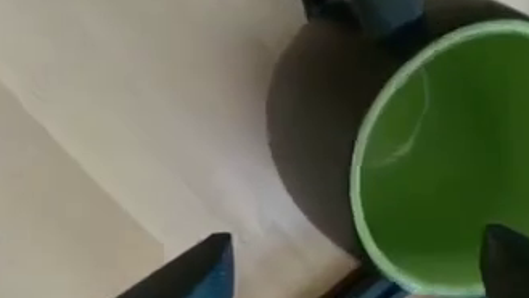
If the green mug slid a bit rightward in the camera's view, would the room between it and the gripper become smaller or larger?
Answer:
larger
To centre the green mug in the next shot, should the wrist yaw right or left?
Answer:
right
